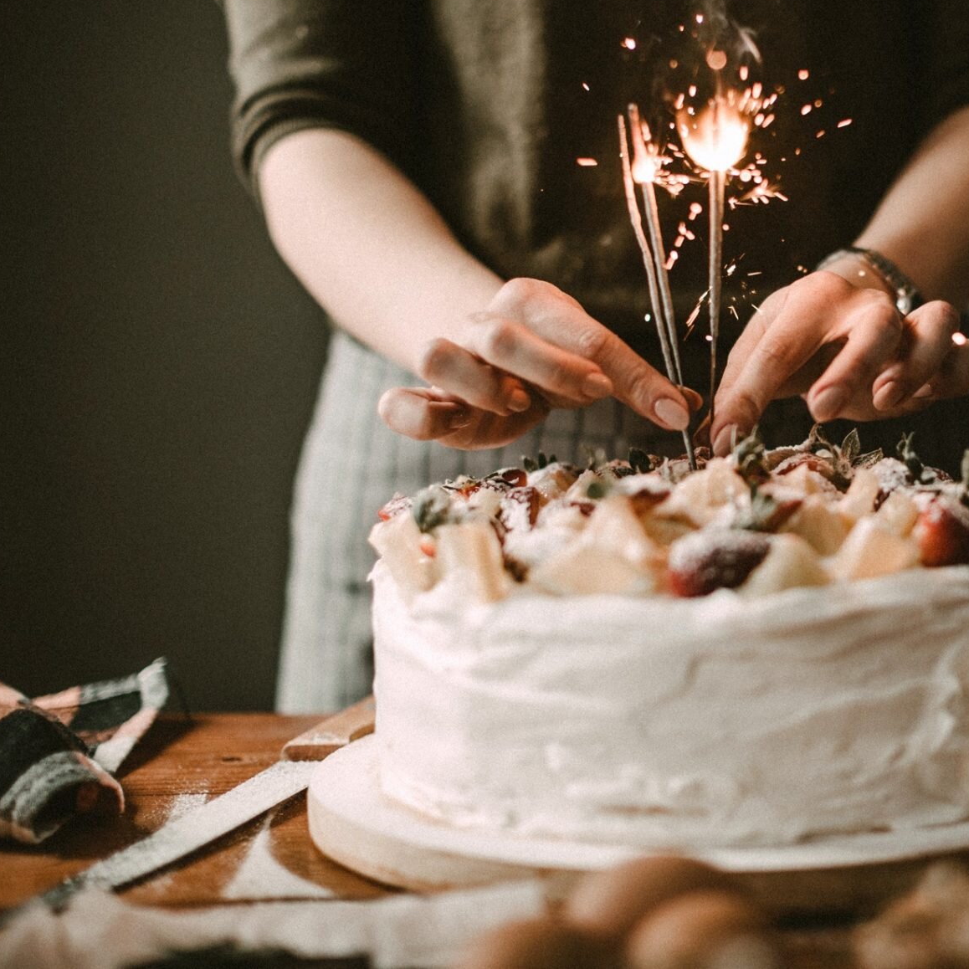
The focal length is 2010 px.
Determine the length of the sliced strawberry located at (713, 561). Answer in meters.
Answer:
Approximately 0.037 m
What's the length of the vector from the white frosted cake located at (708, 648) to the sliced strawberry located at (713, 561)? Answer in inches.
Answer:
Approximately 1.1 in
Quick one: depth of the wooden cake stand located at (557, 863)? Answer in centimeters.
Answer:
Approximately 65.4 cm
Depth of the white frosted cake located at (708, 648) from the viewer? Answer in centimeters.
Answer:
Approximately 66.3 cm
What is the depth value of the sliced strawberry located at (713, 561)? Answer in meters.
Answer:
Approximately 0.670 m
